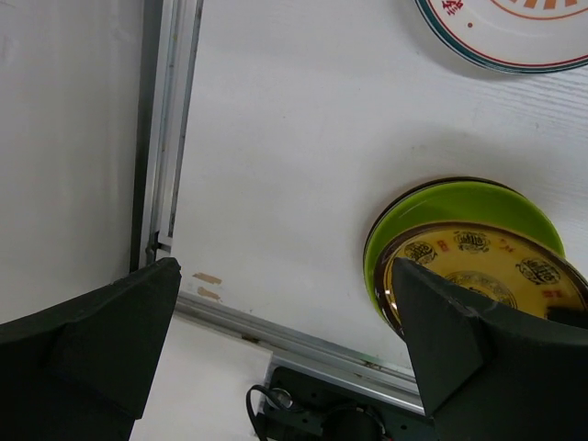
Between point (431,116) and point (162,168), which is further from where the shot was taken? Tell me briefly.
point (162,168)
Distance of point (277,341) from camera < 0.3 m?
No.
Which is farther out, the metal rail seen at (170,119) or point (484,213)? Tell me briefly.
Farther: the metal rail seen at (170,119)
Which one's further back, point (340,394) or point (24,308)? Tell me briefly.
Farther: point (340,394)
How far is point (433,109) from me, looking through this camera? Answer in a sentence.
Point (433,109) sits about 0.280 m away.
Say how far point (340,394) is from the metal rail seen at (170,119). Answer in a sentence.
I get 0.336 m.
Measure point (24,308) to point (277,341), straight line. Answer in a sentence.
They're about 0.237 m apart.
